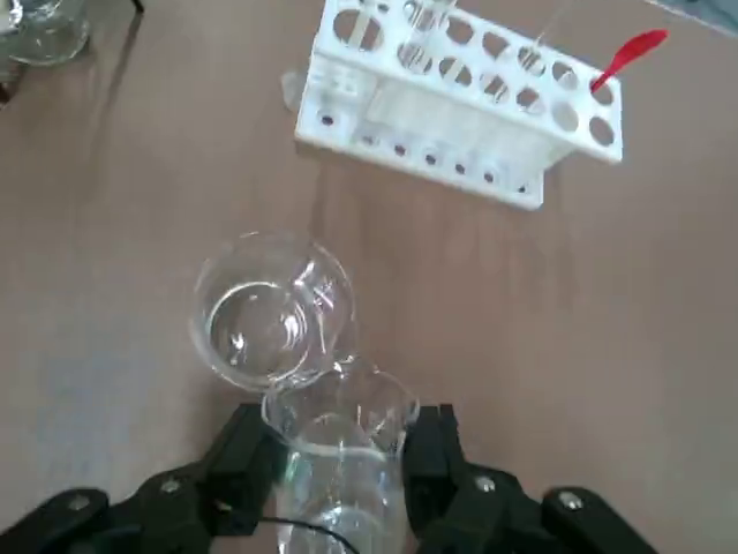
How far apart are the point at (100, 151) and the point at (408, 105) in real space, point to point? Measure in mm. 216 millimeters
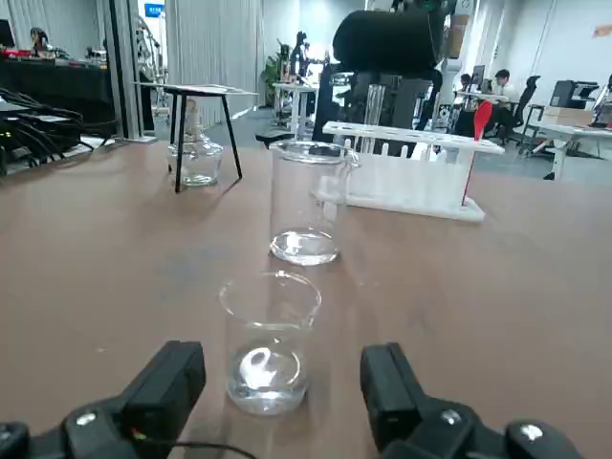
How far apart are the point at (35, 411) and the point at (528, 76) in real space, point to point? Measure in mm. 6921 millimeters
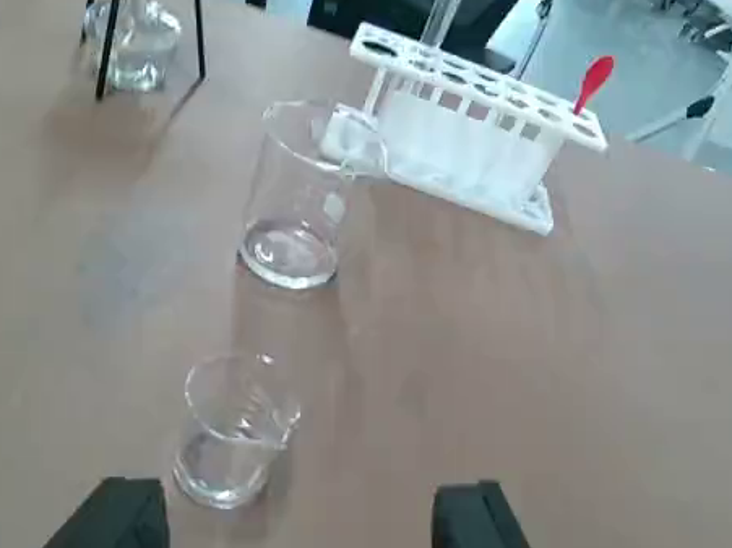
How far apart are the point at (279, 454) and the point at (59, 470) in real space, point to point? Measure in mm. 103 millimeters
